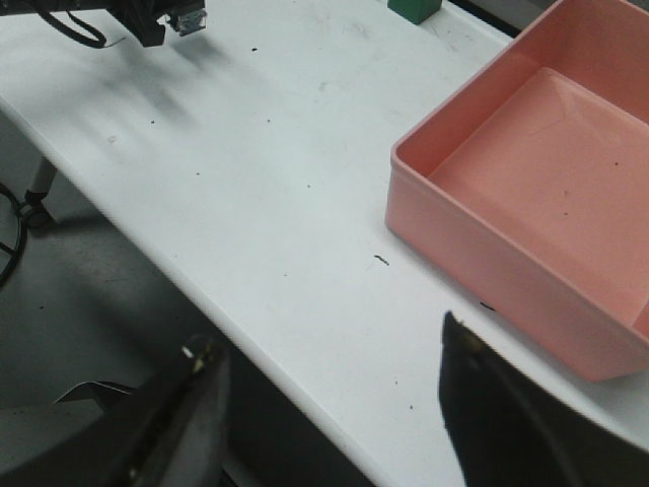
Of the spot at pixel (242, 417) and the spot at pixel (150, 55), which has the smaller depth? The spot at pixel (150, 55)
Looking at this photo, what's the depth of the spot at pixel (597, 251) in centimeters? 45.8 centimeters
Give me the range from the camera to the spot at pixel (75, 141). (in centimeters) 48.9 centimeters
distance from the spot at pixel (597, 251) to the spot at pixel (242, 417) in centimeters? 86.4 centimeters
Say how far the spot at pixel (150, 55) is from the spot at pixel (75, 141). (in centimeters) 13.4 centimeters
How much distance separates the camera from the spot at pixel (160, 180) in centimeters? 47.4 centimeters
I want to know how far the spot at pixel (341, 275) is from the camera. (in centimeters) 43.6 centimeters
